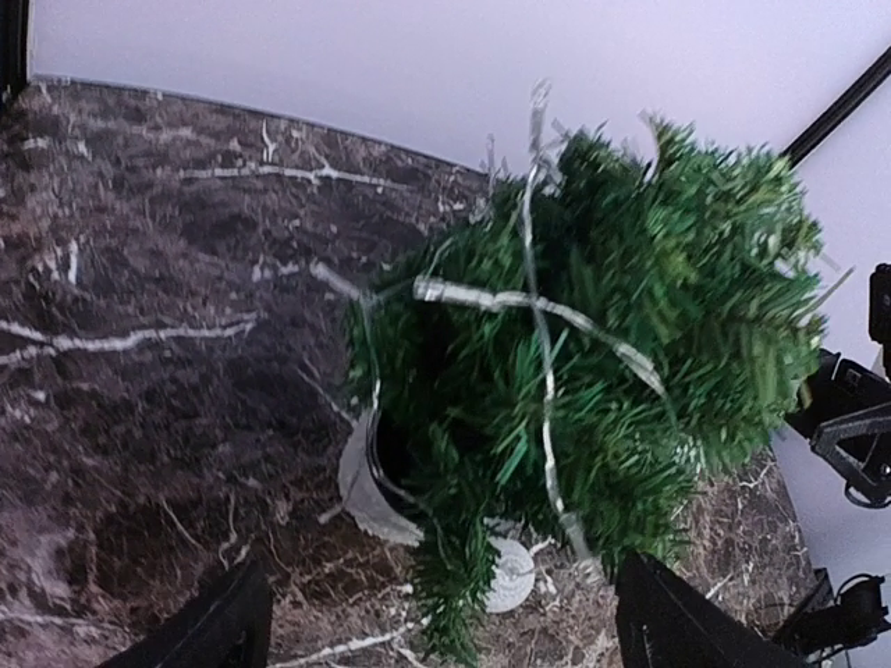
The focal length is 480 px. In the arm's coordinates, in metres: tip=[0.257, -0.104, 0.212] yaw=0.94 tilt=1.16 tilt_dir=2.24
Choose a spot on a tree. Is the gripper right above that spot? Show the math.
Tree: at (600, 320)
Where the gripper would land: (265, 619)
Error right in the image: about 0.038 m
Error up in the image: about 0.070 m
Image right, in the arm's axes = (cos(yaw), sin(yaw)) = (cos(0.94), sin(0.94)) = (0.590, 0.808)
Image up, in the arm's axes = (-sin(yaw), cos(yaw)) = (-0.808, 0.590)
Move = error right * image right + error up * image up = 0.038 * (0.590, 0.808) + 0.070 * (-0.808, 0.590) = (-0.034, 0.072) m
Target = tip + move = (0.257, -0.104) + (-0.034, 0.072) = (0.223, -0.032) m
Distance to move = sqrt((-0.034)^2 + 0.072^2) = 0.080 m
Lined up (within 0.02 m)? 0.080 >= 0.02, so no
